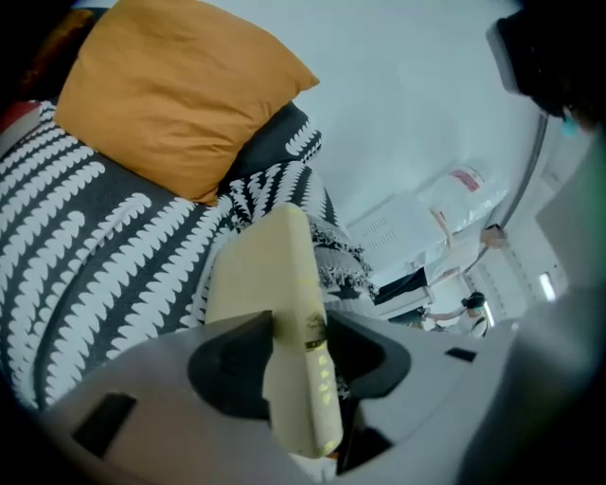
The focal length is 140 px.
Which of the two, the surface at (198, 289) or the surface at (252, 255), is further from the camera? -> The surface at (198, 289)
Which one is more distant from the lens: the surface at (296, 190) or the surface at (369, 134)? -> The surface at (369, 134)
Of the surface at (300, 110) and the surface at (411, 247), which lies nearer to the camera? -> The surface at (300, 110)
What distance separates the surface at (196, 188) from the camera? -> 222 millimeters
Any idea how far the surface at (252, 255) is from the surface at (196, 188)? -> 206 millimeters
